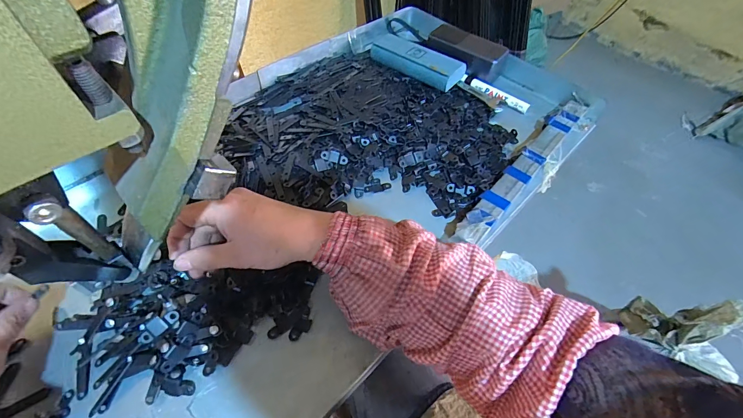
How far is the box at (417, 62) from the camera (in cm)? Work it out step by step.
Edge pixels: (374, 41), (460, 80)
Physical size: about 15.7 cm
Size in pixels = sqrt((460 - 374)^2 + (80 - 41)^2) = 94 px
Focal length: about 340 px
Depth = focal length * physical size / size in pixels = 340 * 15.7 / 94 = 56.8 cm
